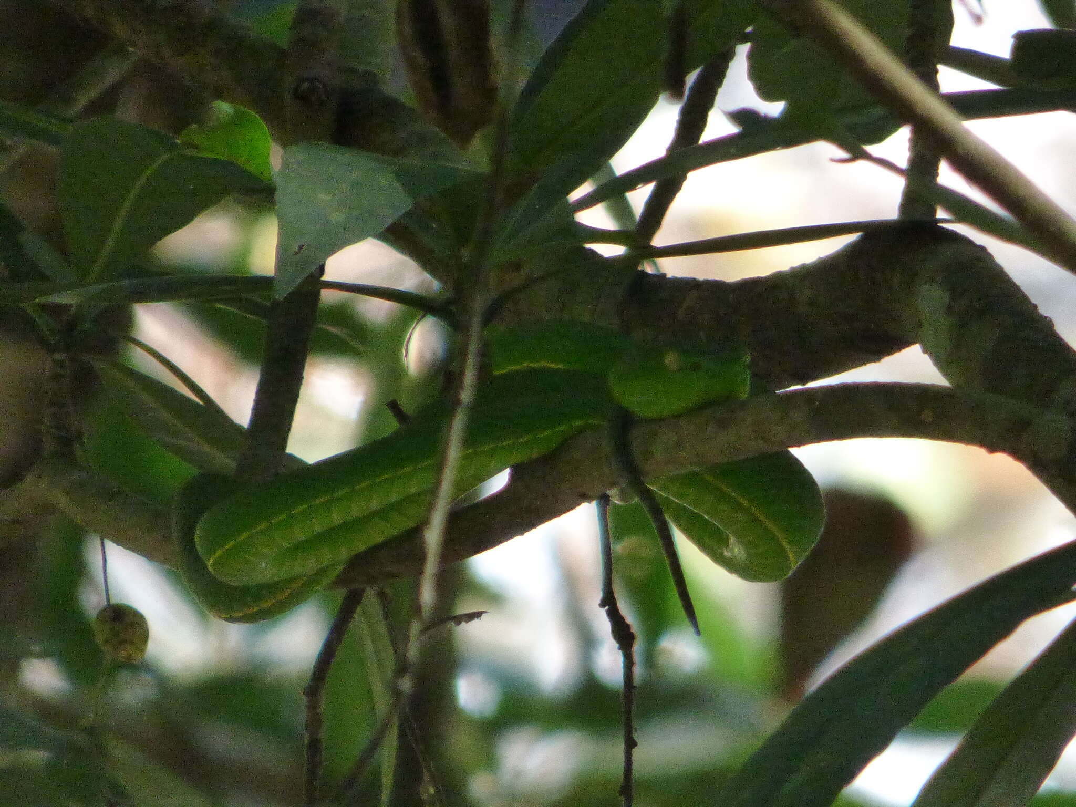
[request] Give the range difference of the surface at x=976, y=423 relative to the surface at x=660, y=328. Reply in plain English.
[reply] -5.2 inches, approximately.
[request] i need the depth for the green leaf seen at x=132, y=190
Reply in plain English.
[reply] Maybe 17.2 inches.
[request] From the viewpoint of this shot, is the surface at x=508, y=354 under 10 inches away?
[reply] No.
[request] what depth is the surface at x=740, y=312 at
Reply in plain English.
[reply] Looks like 16.3 inches.
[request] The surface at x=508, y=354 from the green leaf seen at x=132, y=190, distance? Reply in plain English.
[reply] They're about 4.7 inches apart.
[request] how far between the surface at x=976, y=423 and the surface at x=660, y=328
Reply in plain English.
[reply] Estimated: 5.6 inches.
